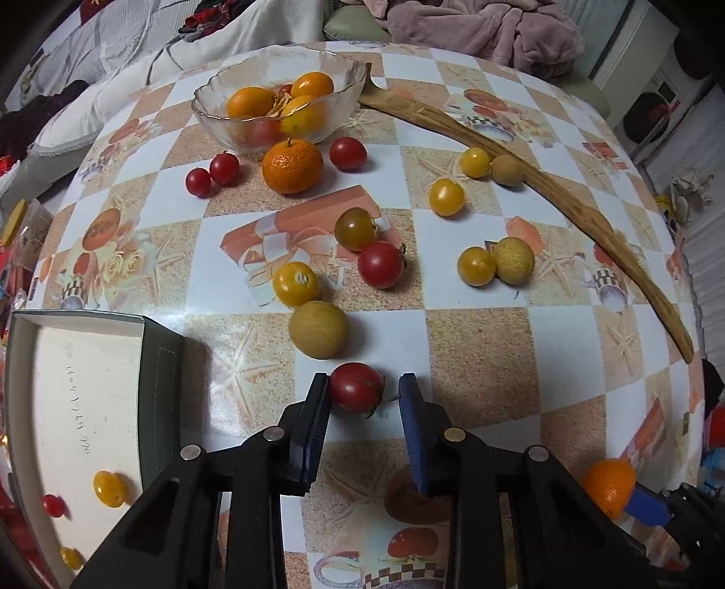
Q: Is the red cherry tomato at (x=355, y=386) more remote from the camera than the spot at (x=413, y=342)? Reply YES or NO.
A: NO
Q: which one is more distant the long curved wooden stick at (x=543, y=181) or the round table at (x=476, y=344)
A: long curved wooden stick
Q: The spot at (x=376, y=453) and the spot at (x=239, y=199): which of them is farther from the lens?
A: spot at (x=239, y=199)
